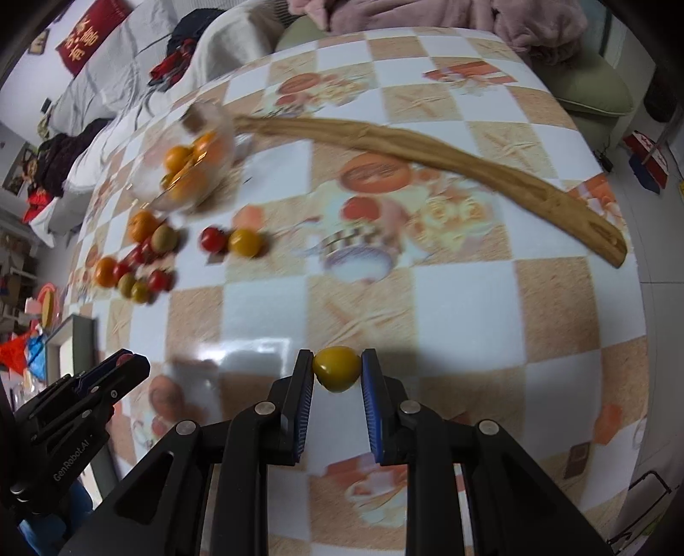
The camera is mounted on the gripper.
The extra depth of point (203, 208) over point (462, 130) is 48 mm.
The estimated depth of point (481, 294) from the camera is 136 mm.
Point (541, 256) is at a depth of 129 mm.
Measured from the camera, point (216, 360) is 170 mm away.
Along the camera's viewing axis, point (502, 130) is 154 mm out.
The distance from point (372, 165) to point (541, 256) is 133 mm.
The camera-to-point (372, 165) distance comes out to 175 mm.
